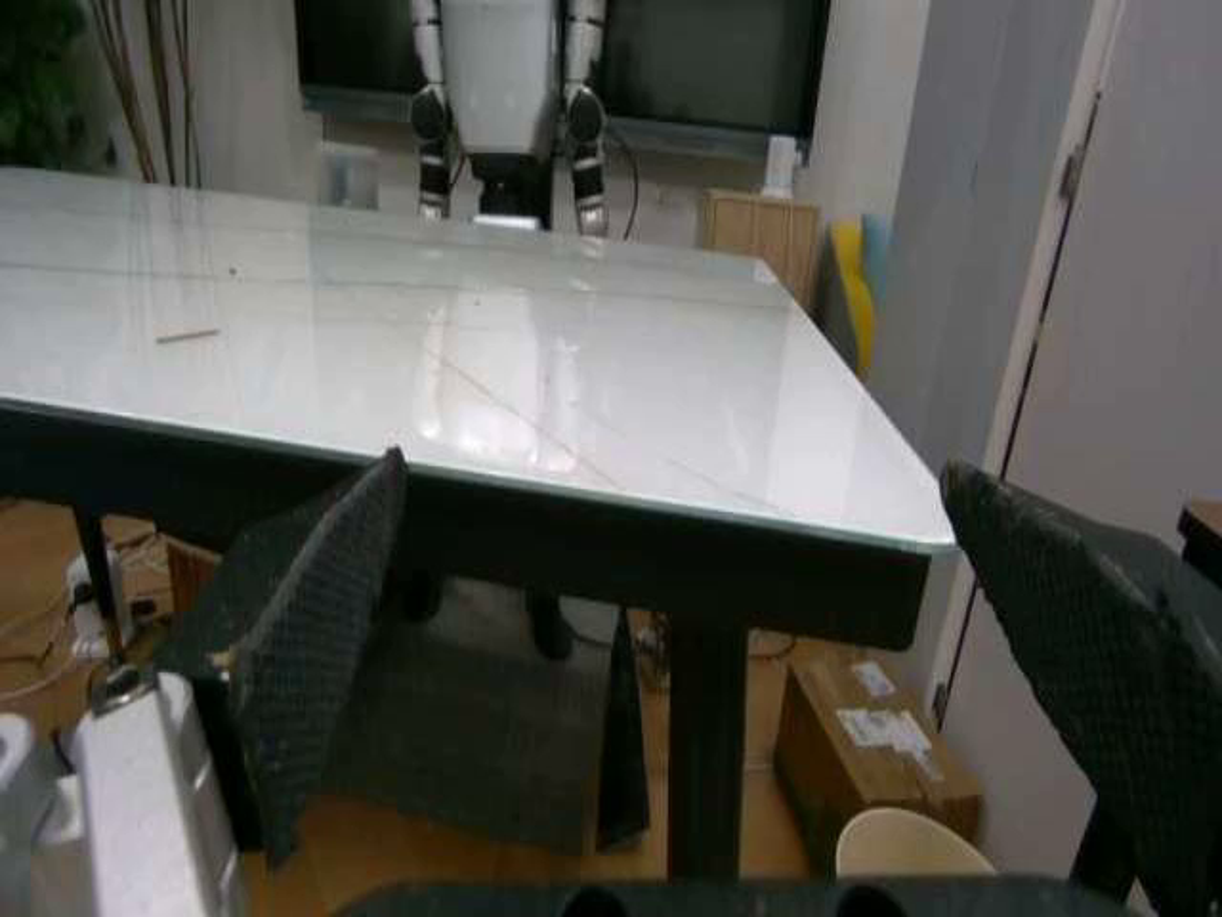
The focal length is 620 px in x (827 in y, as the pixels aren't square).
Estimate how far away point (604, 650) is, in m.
1.298
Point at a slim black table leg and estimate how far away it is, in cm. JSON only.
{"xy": [707, 654], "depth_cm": 34.6}
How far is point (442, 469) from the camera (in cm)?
26.3
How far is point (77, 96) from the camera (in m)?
2.554
